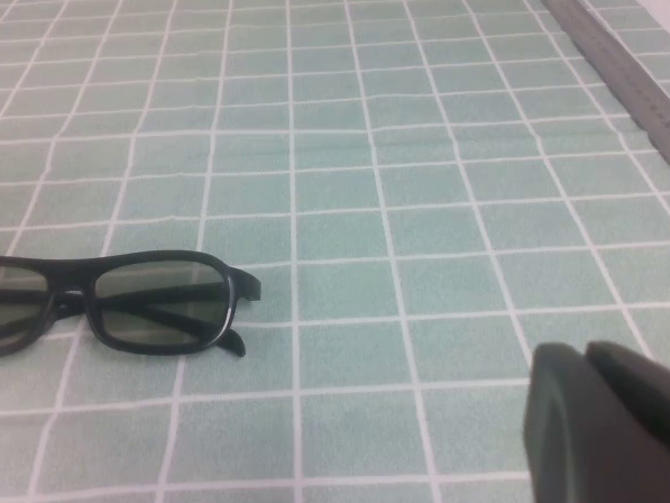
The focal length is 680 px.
So how far is pixel 468,401 from the grey strip at 631,72?
a) 32.6 centimeters b) 56.1 centimeters
Answer:
a
Between pixel 468,401 and pixel 596,81, what's closest to the camera?
a) pixel 468,401 b) pixel 596,81
Answer:
a
Can you tell if the grey strip at 631,72 is closer to the camera than pixel 85,16?
a) No b) Yes
Answer:
b
